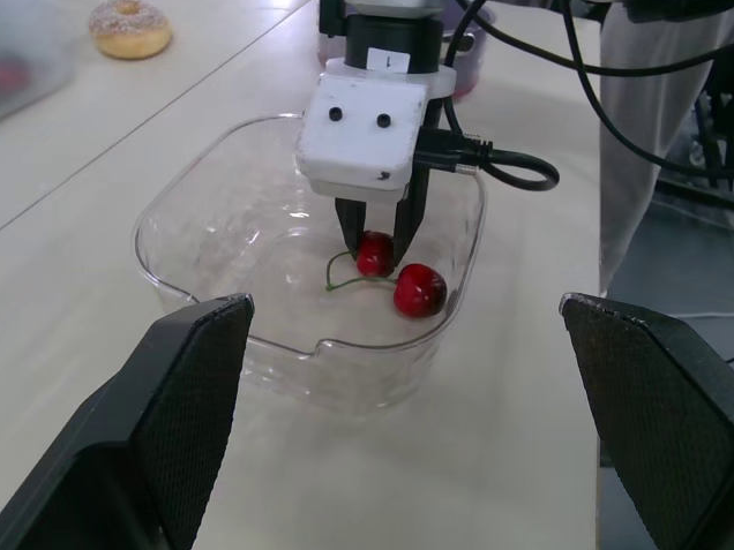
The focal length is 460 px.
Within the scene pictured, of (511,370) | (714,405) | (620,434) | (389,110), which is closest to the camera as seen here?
(714,405)

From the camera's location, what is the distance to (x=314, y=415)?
22.4 cm

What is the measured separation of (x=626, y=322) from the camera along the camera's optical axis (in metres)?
0.08

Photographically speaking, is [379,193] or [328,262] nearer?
[379,193]

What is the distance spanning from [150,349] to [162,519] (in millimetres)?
24

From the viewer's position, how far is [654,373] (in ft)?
0.23

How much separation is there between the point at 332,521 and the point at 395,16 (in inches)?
8.59

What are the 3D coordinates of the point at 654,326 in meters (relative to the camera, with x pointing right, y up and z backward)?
(0.047, -0.008, -0.073)

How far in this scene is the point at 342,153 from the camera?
0.549 feet

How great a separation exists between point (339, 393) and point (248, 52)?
41.8 cm

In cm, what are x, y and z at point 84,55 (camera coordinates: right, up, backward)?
(-29.0, 22.5, -46.0)

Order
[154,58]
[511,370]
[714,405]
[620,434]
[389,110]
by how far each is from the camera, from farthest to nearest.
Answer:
[154,58], [511,370], [389,110], [620,434], [714,405]

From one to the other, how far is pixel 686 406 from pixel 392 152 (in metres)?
0.13

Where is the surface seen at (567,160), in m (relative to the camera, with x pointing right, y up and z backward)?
(0.176, 0.101, -0.397)

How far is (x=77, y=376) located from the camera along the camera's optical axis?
0.751ft

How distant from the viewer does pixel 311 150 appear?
16.9 centimetres

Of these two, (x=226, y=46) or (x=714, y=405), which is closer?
(x=714, y=405)

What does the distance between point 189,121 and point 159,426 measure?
0.39 meters

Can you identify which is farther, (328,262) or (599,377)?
(328,262)

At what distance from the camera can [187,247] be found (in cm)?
26.8

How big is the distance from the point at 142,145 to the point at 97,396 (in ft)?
1.18

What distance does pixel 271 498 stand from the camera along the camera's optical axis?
0.20 meters

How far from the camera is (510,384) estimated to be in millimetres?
243
